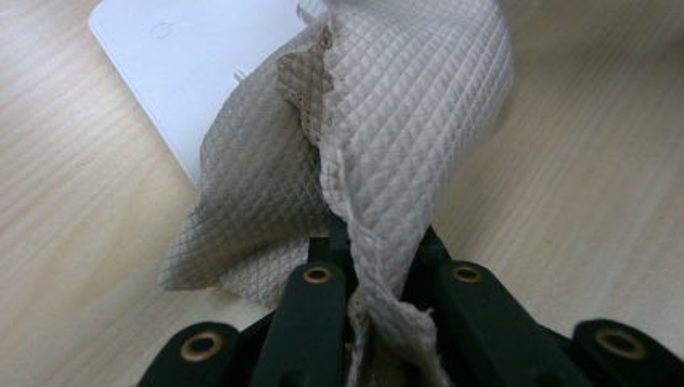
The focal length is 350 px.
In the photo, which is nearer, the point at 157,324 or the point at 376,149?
the point at 376,149

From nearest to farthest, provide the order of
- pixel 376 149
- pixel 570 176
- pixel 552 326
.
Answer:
pixel 376 149 → pixel 552 326 → pixel 570 176

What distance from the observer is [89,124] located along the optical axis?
0.159 metres

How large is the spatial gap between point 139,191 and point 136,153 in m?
0.019

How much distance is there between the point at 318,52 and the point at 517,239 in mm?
91

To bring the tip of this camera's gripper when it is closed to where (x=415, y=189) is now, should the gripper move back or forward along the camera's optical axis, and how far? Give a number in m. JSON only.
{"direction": "back", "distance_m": 0.036}

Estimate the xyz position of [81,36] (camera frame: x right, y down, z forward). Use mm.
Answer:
(-140, -85, 187)

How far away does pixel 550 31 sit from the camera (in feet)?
0.530

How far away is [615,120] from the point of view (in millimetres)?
139

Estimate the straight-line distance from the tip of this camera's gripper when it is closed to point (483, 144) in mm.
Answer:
59

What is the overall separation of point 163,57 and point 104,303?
104 millimetres

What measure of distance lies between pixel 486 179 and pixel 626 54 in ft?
0.305

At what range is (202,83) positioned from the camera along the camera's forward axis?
14.5 cm

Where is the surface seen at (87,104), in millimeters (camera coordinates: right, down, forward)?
(-121, -43, 165)

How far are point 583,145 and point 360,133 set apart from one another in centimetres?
10.8

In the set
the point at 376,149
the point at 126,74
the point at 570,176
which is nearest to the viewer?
the point at 376,149

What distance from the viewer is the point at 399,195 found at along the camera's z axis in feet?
0.250

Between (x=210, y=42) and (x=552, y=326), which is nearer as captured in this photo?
(x=552, y=326)

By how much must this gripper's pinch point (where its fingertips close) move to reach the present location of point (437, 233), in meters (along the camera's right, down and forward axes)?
(0.025, 0.006, 0.010)

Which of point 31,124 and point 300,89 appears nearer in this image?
point 300,89

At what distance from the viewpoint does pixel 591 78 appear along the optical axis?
14.8 centimetres

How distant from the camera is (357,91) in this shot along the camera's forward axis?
3.06 inches

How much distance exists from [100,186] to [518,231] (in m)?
0.164

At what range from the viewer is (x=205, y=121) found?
13.6 centimetres

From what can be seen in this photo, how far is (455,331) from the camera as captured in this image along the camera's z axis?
0.199 feet

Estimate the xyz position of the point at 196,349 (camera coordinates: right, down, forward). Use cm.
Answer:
(-2.5, 2.6, 5.9)

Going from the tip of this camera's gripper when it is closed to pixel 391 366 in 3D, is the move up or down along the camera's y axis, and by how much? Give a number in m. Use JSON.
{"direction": "down", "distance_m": 0.027}
